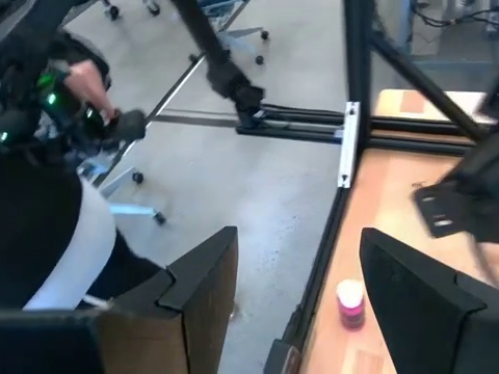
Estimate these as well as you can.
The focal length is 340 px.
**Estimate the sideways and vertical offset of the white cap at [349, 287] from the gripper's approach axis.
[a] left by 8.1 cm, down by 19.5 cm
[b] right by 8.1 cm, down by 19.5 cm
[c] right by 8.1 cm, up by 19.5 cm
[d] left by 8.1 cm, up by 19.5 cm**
[b]

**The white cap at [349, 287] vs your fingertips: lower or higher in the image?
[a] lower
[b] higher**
[a]

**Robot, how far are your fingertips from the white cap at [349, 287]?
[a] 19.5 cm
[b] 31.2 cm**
[b]

